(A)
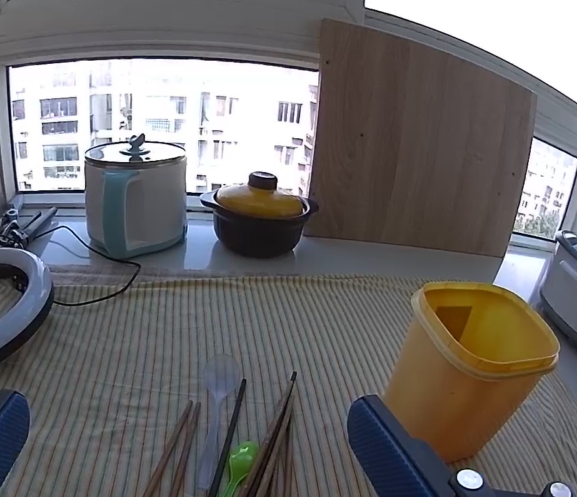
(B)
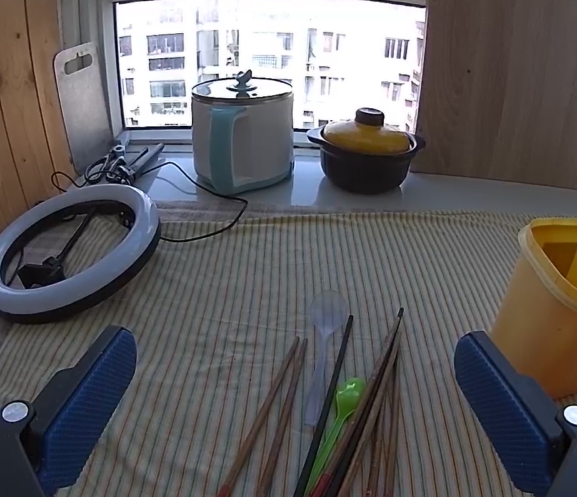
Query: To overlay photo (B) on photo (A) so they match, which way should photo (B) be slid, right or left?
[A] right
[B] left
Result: B
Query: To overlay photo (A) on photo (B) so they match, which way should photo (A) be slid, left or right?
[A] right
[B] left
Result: A
